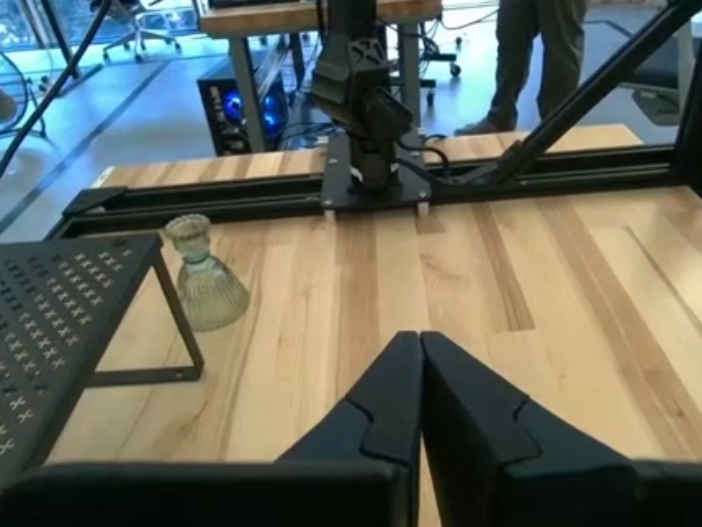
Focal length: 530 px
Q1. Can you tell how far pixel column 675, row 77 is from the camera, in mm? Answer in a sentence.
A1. Pixel column 675, row 77 has a depth from the camera of 1645 mm.

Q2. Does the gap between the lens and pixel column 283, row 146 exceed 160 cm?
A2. Yep

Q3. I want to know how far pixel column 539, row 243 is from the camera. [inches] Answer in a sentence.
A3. Pixel column 539, row 243 has a depth from the camera of 21.5 in.

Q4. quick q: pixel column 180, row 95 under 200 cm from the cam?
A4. Nope

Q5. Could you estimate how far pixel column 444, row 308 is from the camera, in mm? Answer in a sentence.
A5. The estimated depth of pixel column 444, row 308 from the camera is 484 mm.

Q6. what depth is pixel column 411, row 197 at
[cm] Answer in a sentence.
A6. The depth of pixel column 411, row 197 is 60.6 cm.

